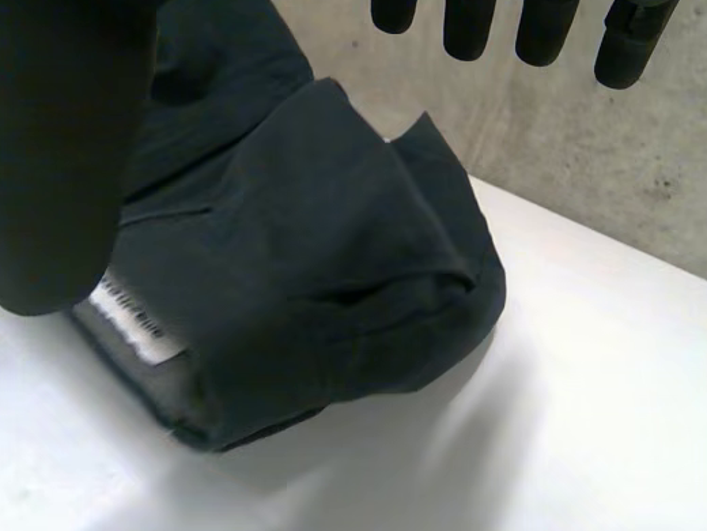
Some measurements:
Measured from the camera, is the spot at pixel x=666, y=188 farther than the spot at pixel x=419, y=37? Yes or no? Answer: no
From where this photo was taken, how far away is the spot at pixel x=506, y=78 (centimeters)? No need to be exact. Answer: about 62 centimetres
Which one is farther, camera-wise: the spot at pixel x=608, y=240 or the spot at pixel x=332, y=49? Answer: the spot at pixel x=332, y=49
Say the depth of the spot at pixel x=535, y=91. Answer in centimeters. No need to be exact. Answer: about 61 centimetres
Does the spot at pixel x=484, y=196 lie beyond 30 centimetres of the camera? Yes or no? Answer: yes
